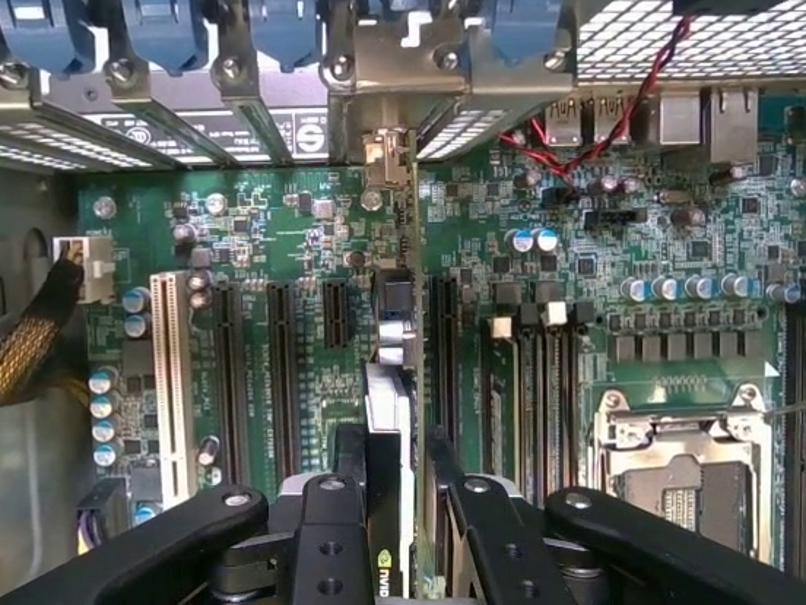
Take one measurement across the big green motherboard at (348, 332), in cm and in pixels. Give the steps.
Actual size: about 27.1 cm
Edges: (89, 332), (786, 332)
Size in the image = 786 - 89 = 697 px
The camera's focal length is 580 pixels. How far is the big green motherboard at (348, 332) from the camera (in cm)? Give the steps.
Distance from the camera = focal length * actual size / size in the image = 580 * 27.1 / 697 = 22.6 cm
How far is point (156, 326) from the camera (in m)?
0.20
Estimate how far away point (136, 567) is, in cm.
8.4
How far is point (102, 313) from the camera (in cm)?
21.4
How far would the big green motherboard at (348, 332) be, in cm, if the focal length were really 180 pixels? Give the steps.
Distance from the camera = focal length * actual size / size in the image = 180 * 27.1 / 697 = 7.0 cm
